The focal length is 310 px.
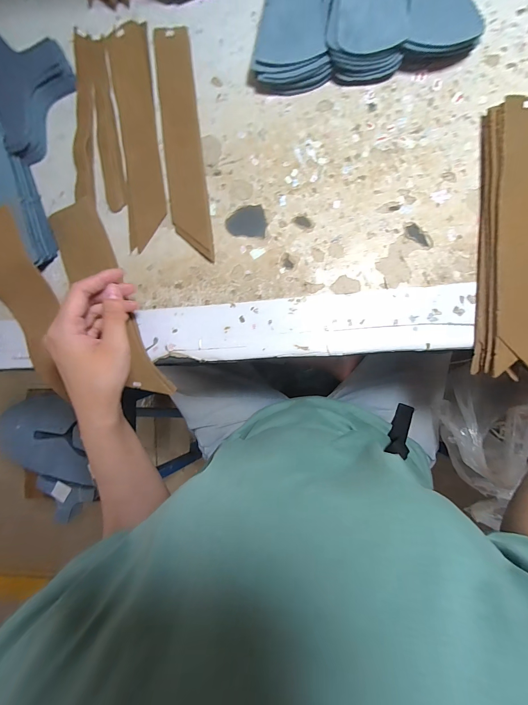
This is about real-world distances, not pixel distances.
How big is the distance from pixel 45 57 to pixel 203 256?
0.273 metres

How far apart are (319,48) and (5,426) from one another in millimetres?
890

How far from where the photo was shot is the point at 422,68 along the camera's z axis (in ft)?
1.024

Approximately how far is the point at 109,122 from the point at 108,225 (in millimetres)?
113

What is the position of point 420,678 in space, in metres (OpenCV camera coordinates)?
(0.064, 0.133, 0.127)

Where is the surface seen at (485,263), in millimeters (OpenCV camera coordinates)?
(208, -83, 290)

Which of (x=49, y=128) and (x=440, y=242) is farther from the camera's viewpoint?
(x=49, y=128)

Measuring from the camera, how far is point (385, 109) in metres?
0.314

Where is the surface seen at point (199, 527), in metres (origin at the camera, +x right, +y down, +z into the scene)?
(-0.040, 0.109, 0.193)

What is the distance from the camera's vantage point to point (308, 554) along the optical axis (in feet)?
0.564

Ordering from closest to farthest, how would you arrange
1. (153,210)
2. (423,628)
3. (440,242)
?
(423,628) → (440,242) → (153,210)

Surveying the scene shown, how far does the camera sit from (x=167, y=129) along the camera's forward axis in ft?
1.111

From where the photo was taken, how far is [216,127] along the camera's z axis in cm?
33.3

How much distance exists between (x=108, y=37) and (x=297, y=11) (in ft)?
0.687

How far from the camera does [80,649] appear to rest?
0.156 meters

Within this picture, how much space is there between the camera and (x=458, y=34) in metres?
0.280

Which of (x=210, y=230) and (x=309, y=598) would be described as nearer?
(x=309, y=598)

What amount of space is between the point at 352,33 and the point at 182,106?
0.593ft

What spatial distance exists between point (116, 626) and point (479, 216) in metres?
0.419

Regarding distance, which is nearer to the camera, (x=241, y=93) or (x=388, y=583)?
(x=388, y=583)

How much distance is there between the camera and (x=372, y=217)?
1.033 feet

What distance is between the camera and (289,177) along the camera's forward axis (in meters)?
0.323

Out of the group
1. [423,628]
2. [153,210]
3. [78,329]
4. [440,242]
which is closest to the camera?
[423,628]
